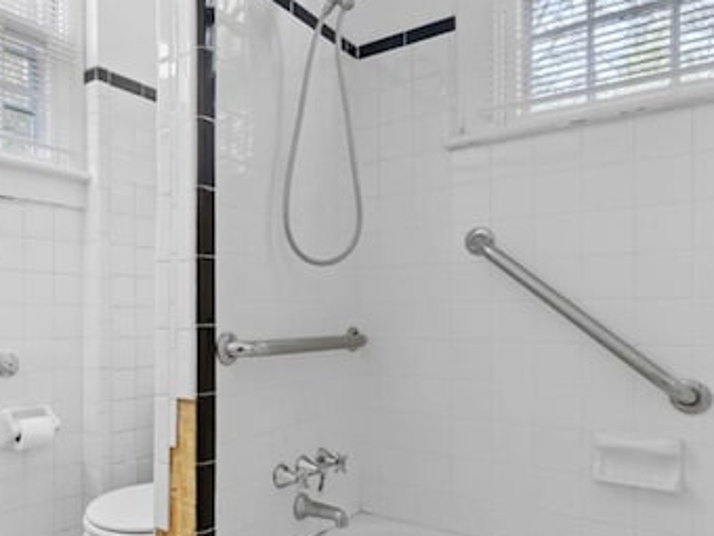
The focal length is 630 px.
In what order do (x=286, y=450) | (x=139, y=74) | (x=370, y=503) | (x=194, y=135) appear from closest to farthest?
(x=194, y=135)
(x=286, y=450)
(x=370, y=503)
(x=139, y=74)

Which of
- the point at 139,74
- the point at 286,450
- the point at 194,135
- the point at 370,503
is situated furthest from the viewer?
the point at 139,74

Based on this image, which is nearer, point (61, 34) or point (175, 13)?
point (175, 13)

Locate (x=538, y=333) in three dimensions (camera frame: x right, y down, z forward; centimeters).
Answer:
(44, 17, 167)

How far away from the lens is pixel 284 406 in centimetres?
153

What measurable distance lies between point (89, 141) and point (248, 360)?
1149 millimetres

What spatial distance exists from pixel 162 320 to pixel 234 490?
0.42m

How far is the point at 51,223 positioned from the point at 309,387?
1037 mm

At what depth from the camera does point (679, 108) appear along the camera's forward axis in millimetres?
1563

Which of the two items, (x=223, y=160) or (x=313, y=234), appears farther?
(x=313, y=234)

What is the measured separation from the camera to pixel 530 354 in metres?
1.67

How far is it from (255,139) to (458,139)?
0.58 meters

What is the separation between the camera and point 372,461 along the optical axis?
1.85 m

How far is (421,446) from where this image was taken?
5.87 feet

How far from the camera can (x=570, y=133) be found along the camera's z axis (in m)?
1.66

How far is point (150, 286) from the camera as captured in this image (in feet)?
7.14

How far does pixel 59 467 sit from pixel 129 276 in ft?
2.29

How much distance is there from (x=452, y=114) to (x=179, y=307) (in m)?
0.94

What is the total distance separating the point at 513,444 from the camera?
1.68 m

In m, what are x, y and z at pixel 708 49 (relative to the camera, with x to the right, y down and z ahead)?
(0.73, -0.46, 1.56)

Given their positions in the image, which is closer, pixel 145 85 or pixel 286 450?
pixel 286 450

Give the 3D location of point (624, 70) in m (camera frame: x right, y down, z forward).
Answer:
(0.59, -0.44, 1.63)

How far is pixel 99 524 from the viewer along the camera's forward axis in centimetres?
155
